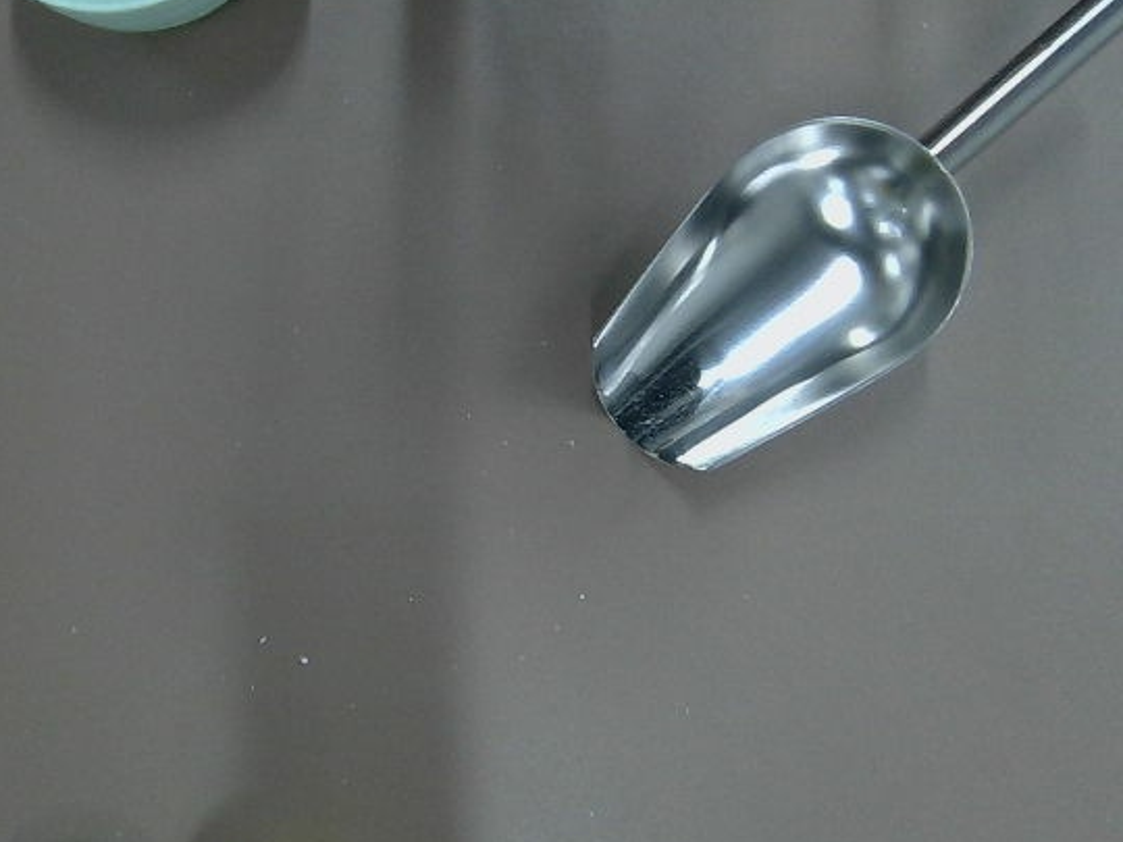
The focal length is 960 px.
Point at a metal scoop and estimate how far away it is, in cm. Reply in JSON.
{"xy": [805, 279], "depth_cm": 37.6}
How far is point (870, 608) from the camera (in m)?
0.387
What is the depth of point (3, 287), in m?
0.425
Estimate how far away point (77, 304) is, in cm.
42.2
